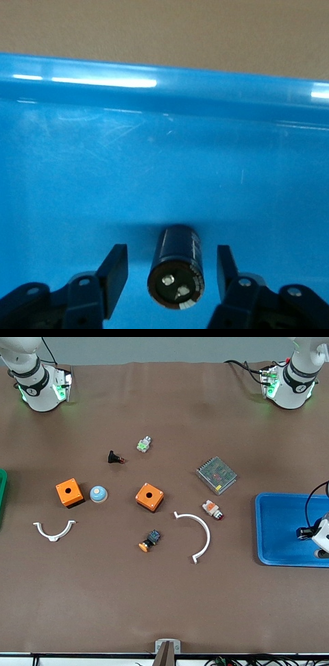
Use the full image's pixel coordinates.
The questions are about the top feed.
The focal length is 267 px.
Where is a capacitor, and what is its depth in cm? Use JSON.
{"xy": [175, 273], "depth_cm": 13.5}
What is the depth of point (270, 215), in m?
0.179
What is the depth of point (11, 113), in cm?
16.4
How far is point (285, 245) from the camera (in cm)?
18.3
